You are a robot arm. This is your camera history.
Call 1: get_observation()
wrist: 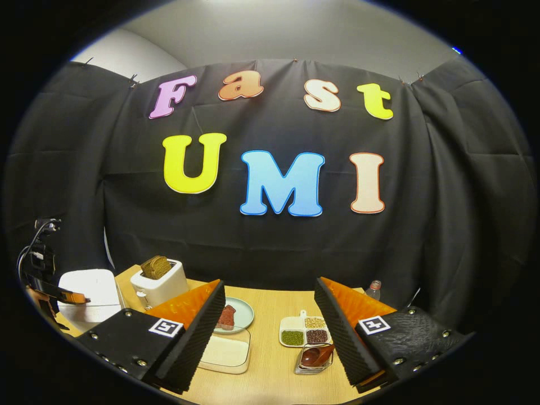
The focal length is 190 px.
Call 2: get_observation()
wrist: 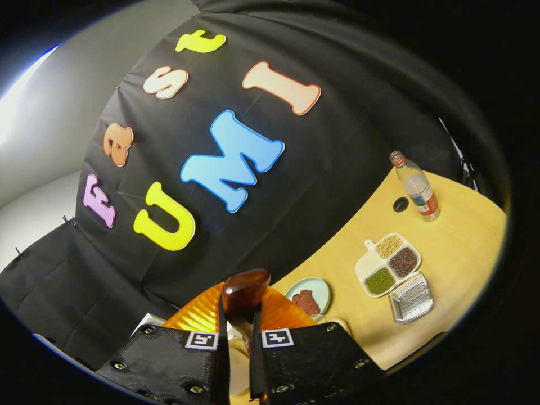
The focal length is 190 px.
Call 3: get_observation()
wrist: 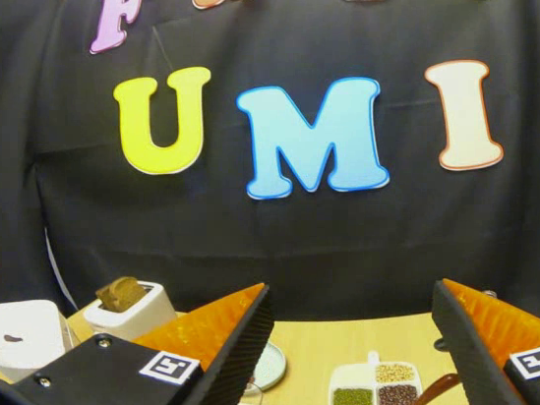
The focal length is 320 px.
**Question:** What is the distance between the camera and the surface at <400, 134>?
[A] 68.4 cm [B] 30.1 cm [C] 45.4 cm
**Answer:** A

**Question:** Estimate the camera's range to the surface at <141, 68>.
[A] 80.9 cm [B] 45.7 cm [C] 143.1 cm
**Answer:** A

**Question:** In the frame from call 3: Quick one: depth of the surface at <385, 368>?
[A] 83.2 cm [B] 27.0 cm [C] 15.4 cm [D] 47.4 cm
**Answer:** D

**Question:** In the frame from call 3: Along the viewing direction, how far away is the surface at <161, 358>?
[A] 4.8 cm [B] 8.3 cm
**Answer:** B

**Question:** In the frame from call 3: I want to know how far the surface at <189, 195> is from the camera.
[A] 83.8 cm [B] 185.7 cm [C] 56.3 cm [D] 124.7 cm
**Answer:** A

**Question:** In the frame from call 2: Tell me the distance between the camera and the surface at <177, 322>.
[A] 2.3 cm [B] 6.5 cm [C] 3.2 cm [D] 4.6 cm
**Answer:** B

